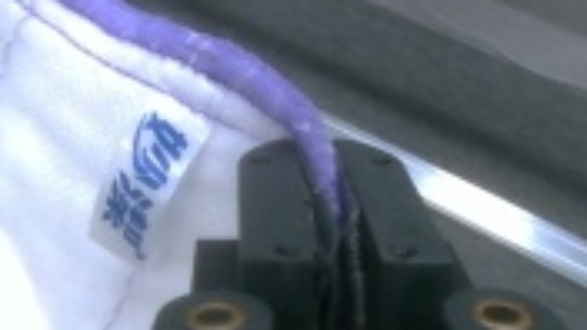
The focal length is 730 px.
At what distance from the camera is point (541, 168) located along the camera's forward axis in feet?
4.60

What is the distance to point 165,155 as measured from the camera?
4.32 inches

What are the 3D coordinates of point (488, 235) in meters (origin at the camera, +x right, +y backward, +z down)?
(0.334, -1.280, 0.120)

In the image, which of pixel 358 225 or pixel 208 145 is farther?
pixel 208 145

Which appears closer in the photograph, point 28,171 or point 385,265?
point 385,265

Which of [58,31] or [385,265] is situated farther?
[58,31]

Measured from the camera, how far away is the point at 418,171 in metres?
1.35

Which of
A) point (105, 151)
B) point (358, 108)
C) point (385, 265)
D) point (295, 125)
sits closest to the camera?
point (385, 265)

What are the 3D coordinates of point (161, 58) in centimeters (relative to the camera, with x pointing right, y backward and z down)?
(-2.0, -10.8, -1.6)

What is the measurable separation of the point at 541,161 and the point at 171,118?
1395 mm

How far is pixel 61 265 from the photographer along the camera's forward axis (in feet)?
0.43

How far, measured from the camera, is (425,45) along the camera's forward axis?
161.0 cm

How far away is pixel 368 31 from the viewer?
5.318 ft

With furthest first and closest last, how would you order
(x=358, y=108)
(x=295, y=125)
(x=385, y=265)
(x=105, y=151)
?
(x=358, y=108)
(x=105, y=151)
(x=295, y=125)
(x=385, y=265)

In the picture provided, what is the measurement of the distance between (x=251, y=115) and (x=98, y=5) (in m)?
0.04

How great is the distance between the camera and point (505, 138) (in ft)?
4.74

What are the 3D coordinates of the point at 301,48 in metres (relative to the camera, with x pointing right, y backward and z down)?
(0.016, -1.564, -0.252)

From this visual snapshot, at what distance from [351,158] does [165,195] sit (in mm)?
33

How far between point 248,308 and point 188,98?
0.04 metres

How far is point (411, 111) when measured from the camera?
1467 mm

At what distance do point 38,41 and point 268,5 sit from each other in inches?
61.73

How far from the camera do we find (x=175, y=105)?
0.351 feet
